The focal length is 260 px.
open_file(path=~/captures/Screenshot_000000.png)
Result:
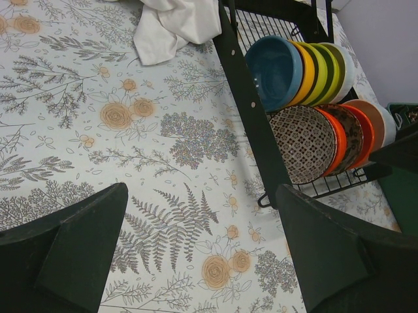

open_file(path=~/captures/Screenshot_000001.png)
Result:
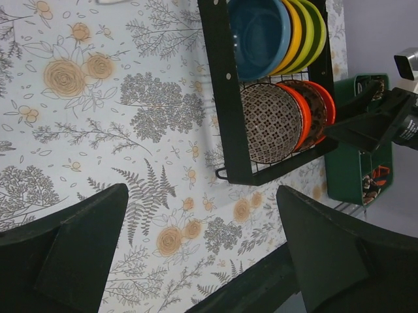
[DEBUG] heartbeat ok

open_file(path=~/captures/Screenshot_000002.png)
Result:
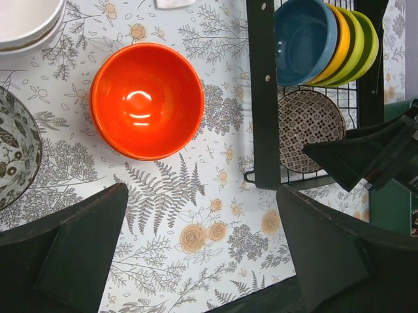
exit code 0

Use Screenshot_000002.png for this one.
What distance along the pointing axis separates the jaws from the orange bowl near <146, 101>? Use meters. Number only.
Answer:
0.150
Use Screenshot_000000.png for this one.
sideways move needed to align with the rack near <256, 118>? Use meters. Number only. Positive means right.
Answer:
0.076
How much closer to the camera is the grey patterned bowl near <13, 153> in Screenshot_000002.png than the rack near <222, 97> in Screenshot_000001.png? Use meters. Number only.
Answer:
0.113
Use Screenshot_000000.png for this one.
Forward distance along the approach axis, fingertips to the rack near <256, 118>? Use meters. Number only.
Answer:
0.201
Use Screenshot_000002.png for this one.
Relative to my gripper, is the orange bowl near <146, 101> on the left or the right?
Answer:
left
